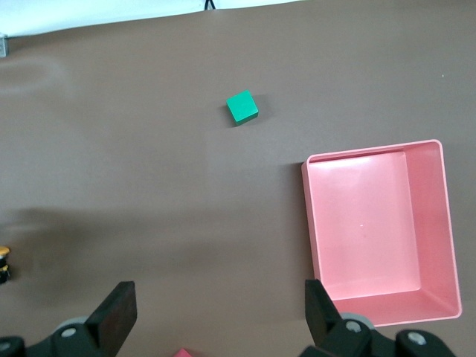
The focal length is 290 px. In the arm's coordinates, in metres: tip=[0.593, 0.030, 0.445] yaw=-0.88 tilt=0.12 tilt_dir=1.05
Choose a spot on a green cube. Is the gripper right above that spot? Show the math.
Green cube: at (242, 105)
Where the gripper would land: (242, 206)
Offset right in the image ≈ 0.004 m
Offset up in the image ≈ 0.201 m
Image right, in the arm's axes = (cos(yaw), sin(yaw)) = (cos(-0.88), sin(-0.88)) = (0.637, -0.771)
Image up, in the arm's axes = (-sin(yaw), cos(yaw)) = (0.771, 0.637)
Move = offset right · image right + offset up · image up = 0.004 · (0.637, -0.771) + 0.201 · (0.771, 0.637) = (0.158, 0.125) m
New position = tip + move = (0.593, 0.030) + (0.158, 0.125) = (0.751, 0.155) m
Distance to move = √(0.158² + 0.125²) = 0.201 m
Lined up (within 0.02 m)? 0.201 ≥ 0.02, so no
